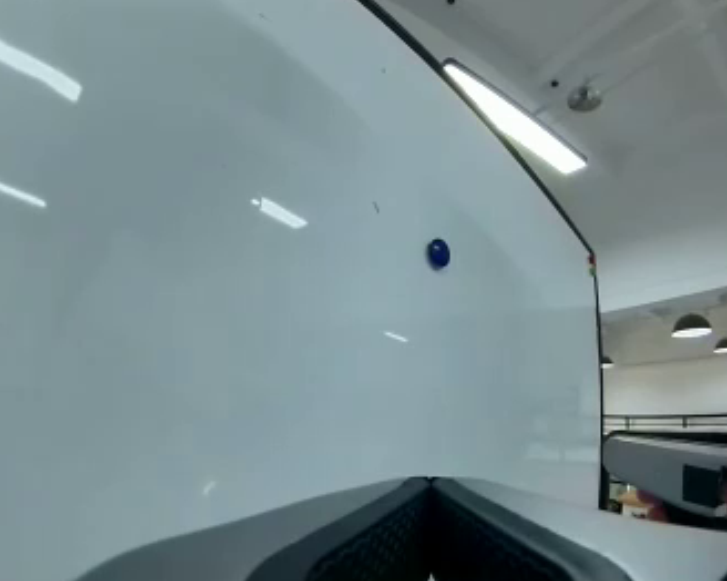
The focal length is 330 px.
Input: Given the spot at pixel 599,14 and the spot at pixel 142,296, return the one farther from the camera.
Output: The spot at pixel 599,14.
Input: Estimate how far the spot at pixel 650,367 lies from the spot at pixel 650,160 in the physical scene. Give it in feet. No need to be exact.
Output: 20 ft.
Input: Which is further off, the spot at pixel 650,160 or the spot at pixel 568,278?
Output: The spot at pixel 650,160.
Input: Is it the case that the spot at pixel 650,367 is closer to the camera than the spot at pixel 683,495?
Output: No.
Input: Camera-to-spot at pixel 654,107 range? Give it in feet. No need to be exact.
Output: 6 ft.
